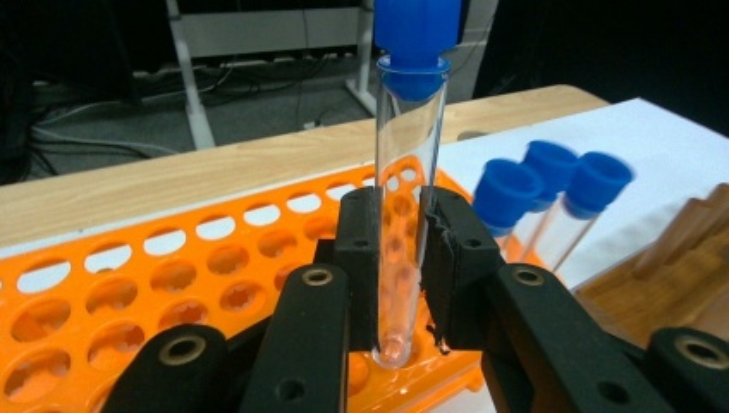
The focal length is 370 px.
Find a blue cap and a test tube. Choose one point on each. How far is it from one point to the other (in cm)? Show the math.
Blue cap: pixel (509, 186), depth ≈ 10.6 cm
Test tube: pixel (604, 174), depth ≈ 11.9 cm
Gap across the image ≈ 3.6 cm
Depth gap = 11.9 - 10.6 = 1.3 cm
Distance = √(gap across the image² + depth gap²) = √(3.6² + 1.3²) = 3.8 cm
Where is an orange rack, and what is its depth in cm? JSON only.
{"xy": [196, 265], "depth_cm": 16.0}
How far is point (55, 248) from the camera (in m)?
0.160
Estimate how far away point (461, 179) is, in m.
0.308
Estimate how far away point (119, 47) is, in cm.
122.0
